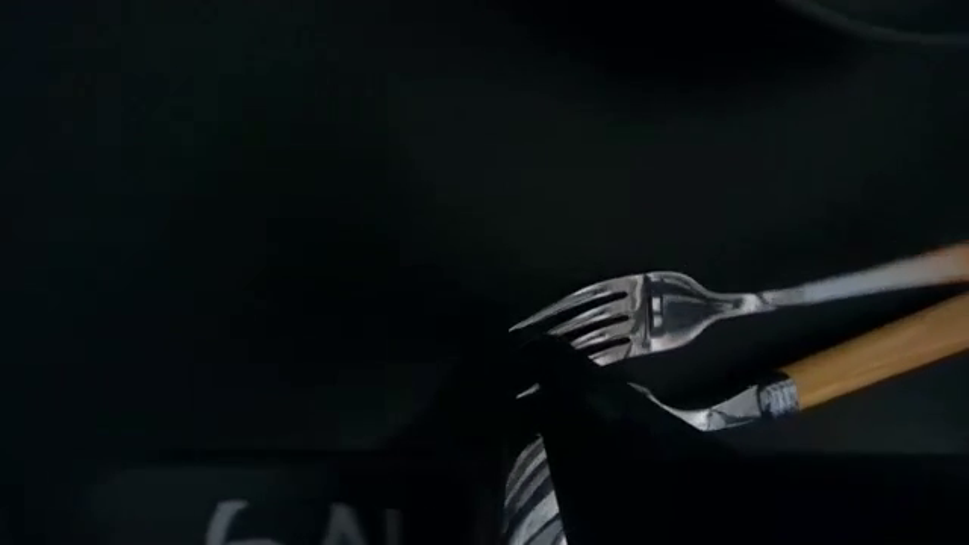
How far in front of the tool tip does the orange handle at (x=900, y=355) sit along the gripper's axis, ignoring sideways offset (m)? 0.038 m
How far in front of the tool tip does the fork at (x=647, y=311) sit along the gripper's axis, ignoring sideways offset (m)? 0.022 m
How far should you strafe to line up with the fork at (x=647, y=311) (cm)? 3.2 cm to the right
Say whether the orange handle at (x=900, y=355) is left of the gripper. No
